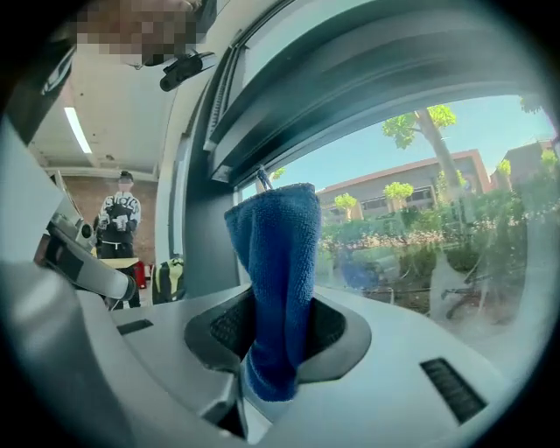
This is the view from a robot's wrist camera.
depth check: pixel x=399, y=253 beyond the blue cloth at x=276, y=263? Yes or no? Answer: Yes.
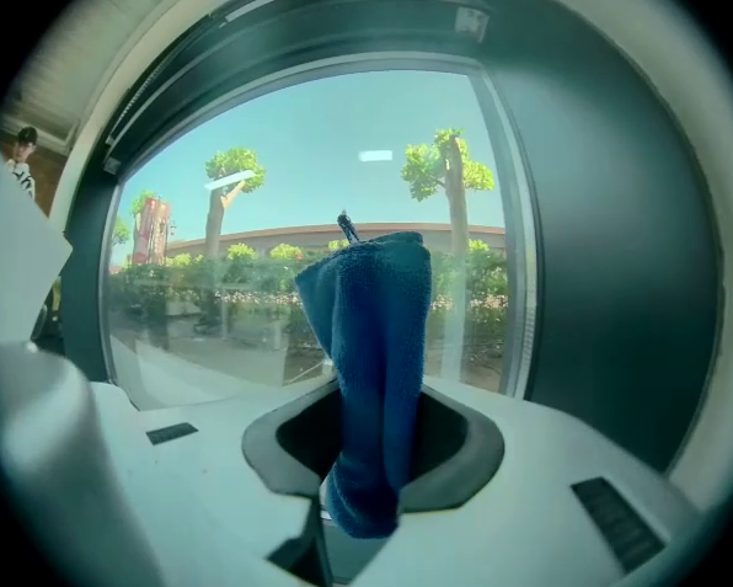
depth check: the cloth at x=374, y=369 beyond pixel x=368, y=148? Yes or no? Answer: No.
